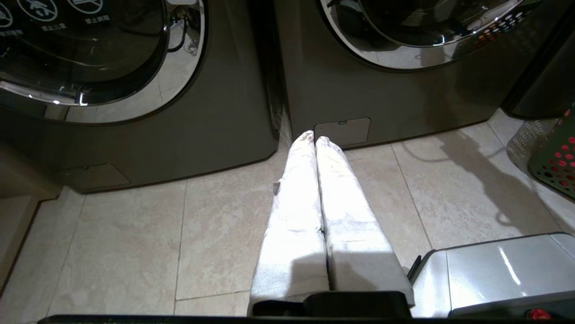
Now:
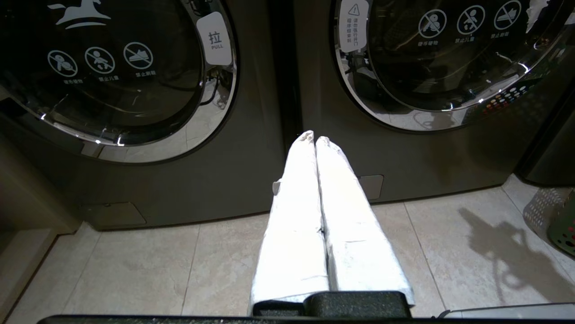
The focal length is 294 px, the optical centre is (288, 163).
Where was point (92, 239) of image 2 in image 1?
[77, 203]
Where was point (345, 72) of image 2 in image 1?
[327, 5]
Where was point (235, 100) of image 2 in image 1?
[206, 45]
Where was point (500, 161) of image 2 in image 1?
[488, 96]
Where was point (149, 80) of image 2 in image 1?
[106, 26]
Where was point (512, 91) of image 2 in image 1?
[507, 18]
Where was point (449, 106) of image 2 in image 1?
[440, 40]
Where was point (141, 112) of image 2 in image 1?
[102, 65]
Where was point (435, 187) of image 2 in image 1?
[422, 126]
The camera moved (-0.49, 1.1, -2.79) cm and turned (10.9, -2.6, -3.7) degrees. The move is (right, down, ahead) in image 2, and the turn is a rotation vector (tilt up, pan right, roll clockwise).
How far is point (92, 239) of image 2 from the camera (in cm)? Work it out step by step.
Match in image 1: (77, 203)
Lens distortion: small
Corrected for the turn = (77, 203) rotated by (-10.9, 2.6, 3.7) degrees = (85, 246)
Parallax in x = 85 - 92 = -7 px, too small to triangulate
Estimated depth ≈ 97.4 cm
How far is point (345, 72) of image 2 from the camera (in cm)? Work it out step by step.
Match in image 1: (327, 5)
Lens distortion: small
Corrected for the turn = (327, 5) rotated by (-10.9, 2.6, 3.7) degrees = (345, 73)
Parallax in y = 73 - 72 = 1 px, too small to triangulate
Estimated depth ≈ 61.8 cm
